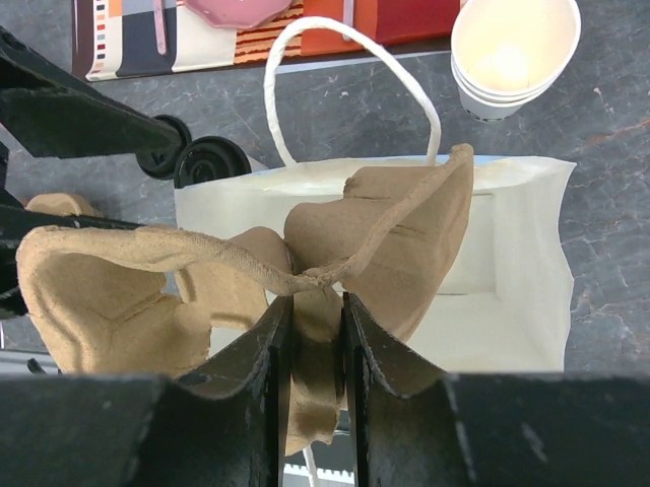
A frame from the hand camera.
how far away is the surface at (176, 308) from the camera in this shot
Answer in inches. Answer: About 6.9 in.
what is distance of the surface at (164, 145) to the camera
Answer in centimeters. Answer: About 22.1 cm.
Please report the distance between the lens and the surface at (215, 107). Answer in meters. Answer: About 0.529 m.
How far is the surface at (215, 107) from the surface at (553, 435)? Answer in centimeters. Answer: About 56.0 cm.
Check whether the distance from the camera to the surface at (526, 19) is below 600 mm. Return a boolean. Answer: True
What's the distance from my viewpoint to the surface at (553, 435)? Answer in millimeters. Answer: About 31 mm.
